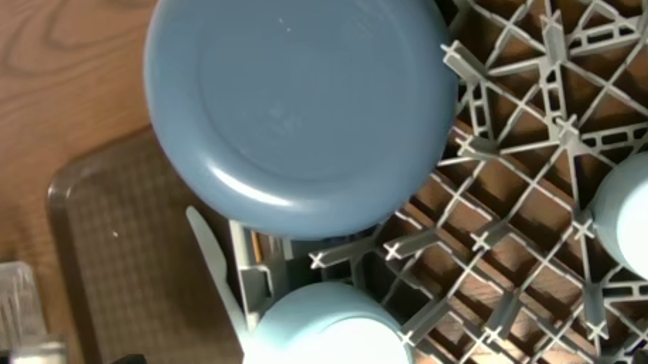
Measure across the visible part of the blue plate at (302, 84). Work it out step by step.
Actual span: about 17.1 cm
Edge pixels: (149, 104), (453, 104)
Apparent span = 453 - 149 = 304 px
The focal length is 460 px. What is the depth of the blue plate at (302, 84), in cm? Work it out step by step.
Depth = focal length * actual span / apparent span = 460 * 17.1 / 304 = 25.9 cm
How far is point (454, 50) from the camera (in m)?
0.26
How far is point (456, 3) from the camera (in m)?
0.31
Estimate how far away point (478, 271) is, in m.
0.34
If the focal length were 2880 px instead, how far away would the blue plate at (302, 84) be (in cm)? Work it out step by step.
Depth = focal length * actual span / apparent span = 2880 * 17.1 / 304 = 162.0 cm
